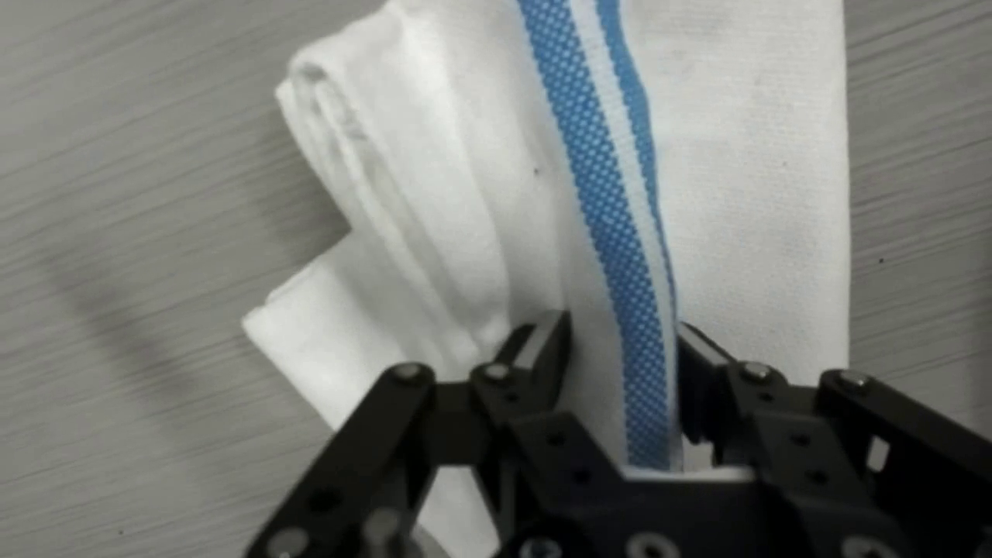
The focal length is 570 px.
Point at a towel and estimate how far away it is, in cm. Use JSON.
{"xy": [576, 152], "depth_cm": 12.6}
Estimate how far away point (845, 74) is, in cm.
14.8
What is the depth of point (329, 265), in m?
0.169
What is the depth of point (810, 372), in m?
0.166
